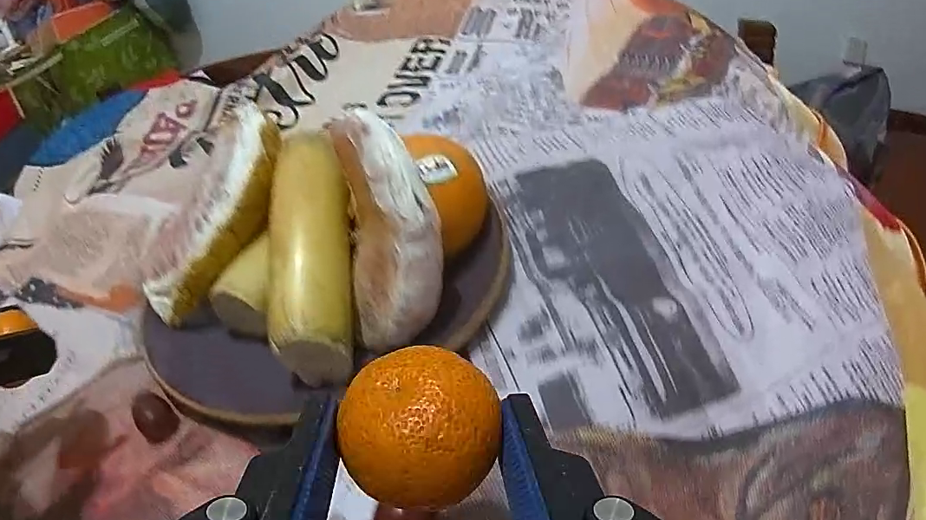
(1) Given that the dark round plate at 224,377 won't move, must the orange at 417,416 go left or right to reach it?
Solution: left
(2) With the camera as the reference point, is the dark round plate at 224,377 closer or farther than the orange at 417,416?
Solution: farther
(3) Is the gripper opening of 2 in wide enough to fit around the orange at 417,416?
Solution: Yes
